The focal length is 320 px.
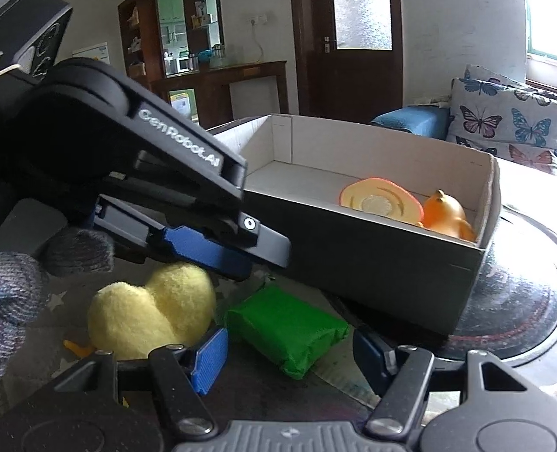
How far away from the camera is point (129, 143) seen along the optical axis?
0.098m

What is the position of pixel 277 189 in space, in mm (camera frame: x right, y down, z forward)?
(-1, -42, 371)

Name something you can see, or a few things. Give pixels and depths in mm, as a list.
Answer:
- yellow plush toy (151, 314): 157 mm
- green packet (286, 327): 169 mm
- box (378, 257): 182 mm

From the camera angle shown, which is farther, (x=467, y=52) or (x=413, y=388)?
(x=467, y=52)

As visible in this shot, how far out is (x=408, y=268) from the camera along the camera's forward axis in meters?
0.173

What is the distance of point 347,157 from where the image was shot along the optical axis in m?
0.375

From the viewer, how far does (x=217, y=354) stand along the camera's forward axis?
108mm

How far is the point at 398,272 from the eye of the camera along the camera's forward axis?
0.179m

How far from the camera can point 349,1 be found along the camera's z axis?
80.79 inches

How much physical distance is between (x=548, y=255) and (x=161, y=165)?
335 mm

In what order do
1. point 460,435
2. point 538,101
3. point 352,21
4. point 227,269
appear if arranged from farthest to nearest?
1. point 352,21
2. point 538,101
3. point 227,269
4. point 460,435

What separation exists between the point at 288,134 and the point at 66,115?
0.344 meters

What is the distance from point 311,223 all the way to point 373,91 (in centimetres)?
229.8

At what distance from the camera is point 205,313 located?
0.181 meters

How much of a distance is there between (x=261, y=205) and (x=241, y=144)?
0.194m

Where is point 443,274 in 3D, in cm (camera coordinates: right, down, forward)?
(9.1, 2.5, 16.1)

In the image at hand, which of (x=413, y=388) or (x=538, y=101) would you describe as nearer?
(x=413, y=388)

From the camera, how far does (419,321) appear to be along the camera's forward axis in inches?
7.30
